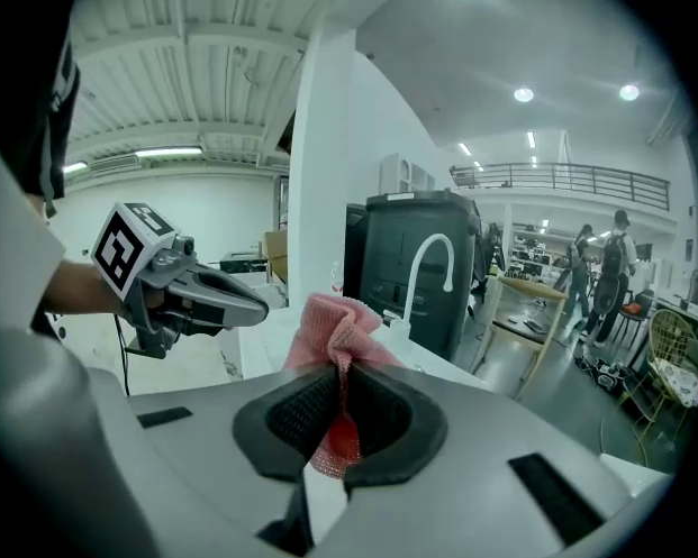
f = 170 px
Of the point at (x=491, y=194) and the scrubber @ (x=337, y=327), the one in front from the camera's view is the scrubber @ (x=337, y=327).
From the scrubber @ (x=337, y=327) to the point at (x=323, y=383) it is 36 mm.
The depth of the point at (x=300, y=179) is 666 mm.
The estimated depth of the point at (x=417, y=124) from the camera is 2335 mm.
